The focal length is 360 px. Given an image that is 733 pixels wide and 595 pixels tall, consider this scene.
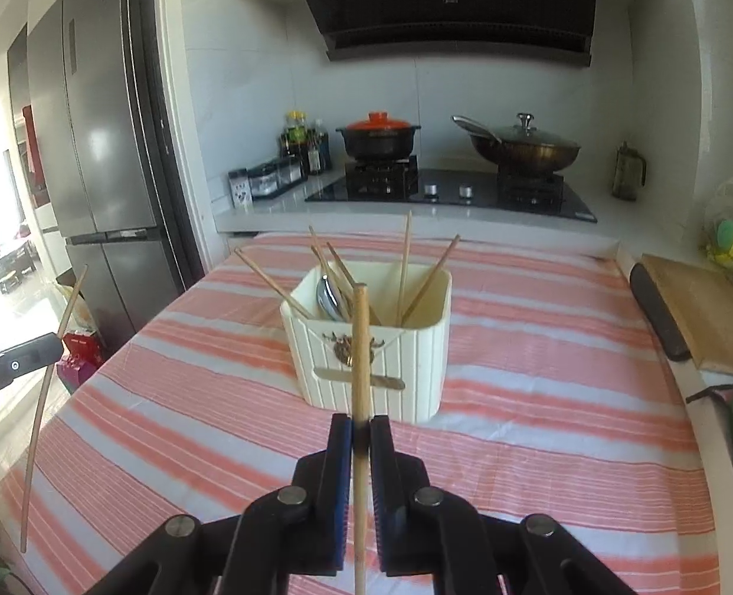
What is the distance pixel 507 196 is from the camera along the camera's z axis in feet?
2.908

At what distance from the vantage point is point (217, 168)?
933 mm

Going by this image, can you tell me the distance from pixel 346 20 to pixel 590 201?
93.8 cm

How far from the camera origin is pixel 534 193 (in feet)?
2.850

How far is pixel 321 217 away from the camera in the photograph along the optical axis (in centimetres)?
85.1

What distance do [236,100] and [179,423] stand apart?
38.42 inches

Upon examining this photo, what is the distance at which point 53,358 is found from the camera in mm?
168

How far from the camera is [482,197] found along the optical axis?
34.99 inches

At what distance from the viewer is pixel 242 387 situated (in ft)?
1.425

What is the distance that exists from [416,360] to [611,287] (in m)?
0.494

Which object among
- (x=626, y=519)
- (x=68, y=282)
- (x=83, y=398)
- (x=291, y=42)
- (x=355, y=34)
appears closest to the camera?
(x=626, y=519)

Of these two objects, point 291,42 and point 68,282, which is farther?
point 68,282

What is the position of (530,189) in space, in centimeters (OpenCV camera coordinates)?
(43.8, -29.6, 87.5)

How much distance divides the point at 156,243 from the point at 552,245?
1.099 m

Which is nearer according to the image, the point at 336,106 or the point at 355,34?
the point at 355,34

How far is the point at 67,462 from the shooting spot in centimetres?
31.5

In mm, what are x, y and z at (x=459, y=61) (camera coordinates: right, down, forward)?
(321, -821, 1031)

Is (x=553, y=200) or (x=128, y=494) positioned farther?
(x=553, y=200)

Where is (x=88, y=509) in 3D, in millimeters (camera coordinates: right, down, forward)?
(-312, 229, 262)

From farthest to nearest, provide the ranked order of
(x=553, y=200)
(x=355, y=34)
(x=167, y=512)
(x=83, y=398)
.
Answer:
(x=355, y=34)
(x=553, y=200)
(x=83, y=398)
(x=167, y=512)

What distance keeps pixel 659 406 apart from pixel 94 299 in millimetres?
1956

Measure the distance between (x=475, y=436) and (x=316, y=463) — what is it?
0.303 meters

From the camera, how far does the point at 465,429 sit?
1.163 ft
